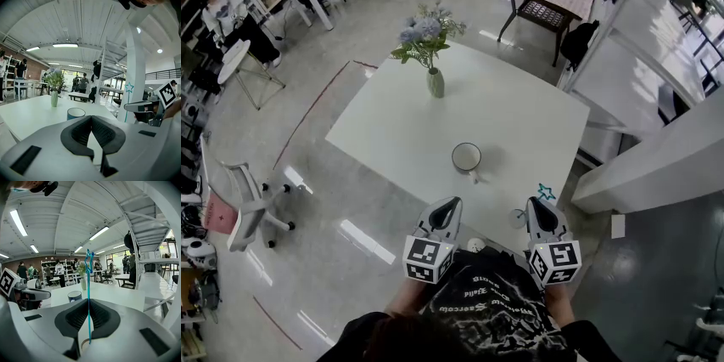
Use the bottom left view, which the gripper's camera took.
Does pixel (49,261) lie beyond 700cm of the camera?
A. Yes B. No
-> B.
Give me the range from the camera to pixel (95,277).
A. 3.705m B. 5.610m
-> A.
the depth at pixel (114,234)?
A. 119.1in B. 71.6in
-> A.
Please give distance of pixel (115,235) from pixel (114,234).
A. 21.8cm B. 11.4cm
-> A.
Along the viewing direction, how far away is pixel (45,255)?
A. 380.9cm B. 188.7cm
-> A.
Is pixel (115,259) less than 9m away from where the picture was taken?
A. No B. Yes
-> B.
